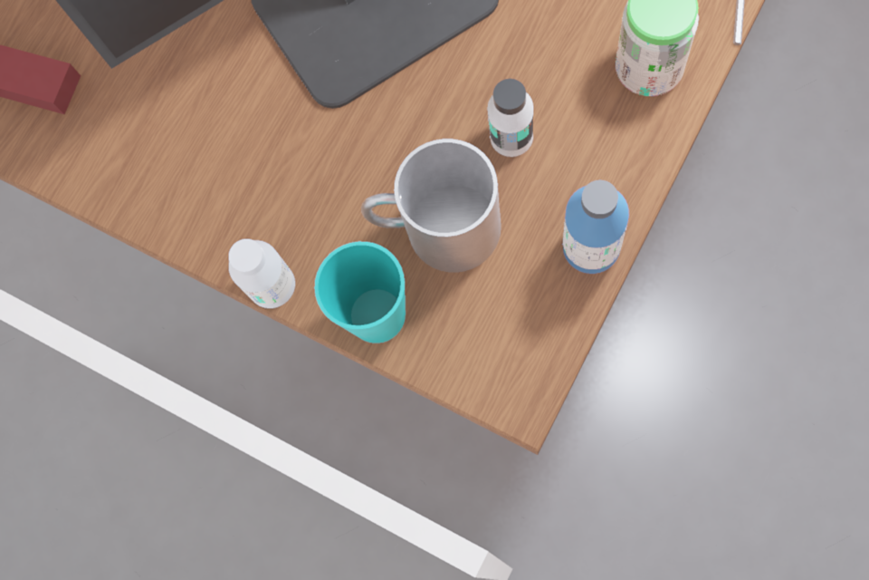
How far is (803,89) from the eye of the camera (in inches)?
73.69

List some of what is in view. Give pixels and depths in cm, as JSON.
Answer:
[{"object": "jar", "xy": [655, 43], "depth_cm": 98.1}, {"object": "mug", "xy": [444, 204], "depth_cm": 107.0}]

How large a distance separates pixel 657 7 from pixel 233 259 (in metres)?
0.44

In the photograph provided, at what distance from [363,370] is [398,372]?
783 mm

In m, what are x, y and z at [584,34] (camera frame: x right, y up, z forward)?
(0.151, 0.256, 1.108)

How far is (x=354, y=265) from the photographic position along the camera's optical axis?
993mm

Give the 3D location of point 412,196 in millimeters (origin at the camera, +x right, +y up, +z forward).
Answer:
(-21, 88, 1037)

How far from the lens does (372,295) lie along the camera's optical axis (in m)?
1.05

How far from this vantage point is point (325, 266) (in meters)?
0.95

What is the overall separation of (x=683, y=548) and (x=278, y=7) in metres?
1.04

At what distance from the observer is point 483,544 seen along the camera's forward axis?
1.72 meters

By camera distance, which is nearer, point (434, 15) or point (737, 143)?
point (434, 15)

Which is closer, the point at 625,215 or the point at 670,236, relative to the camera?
the point at 625,215

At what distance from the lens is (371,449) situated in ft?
5.83

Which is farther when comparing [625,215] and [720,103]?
[720,103]

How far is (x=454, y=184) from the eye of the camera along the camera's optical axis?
1071mm

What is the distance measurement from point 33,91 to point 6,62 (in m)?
0.05

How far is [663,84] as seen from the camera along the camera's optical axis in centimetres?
105.6
